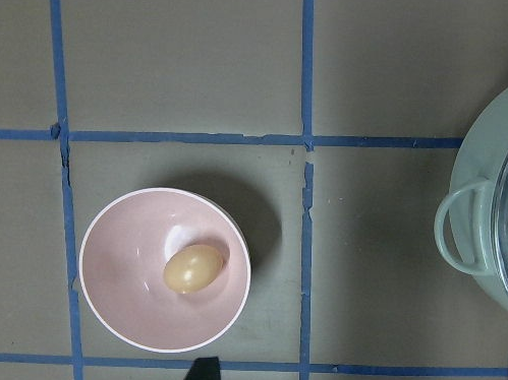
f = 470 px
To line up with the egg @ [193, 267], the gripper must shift left.
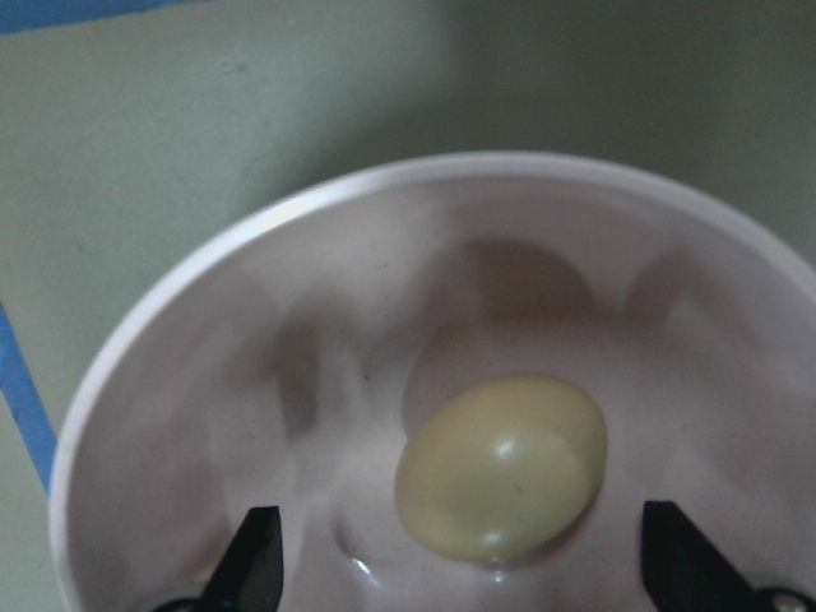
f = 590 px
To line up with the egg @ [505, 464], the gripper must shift right.
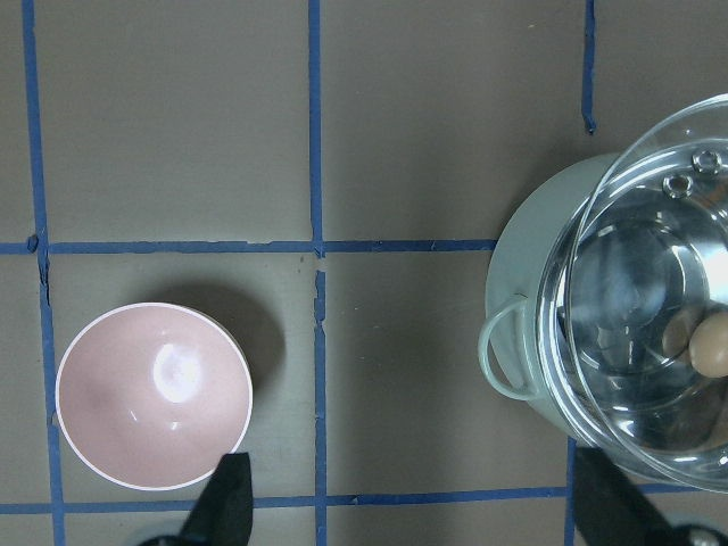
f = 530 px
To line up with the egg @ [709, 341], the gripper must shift right.
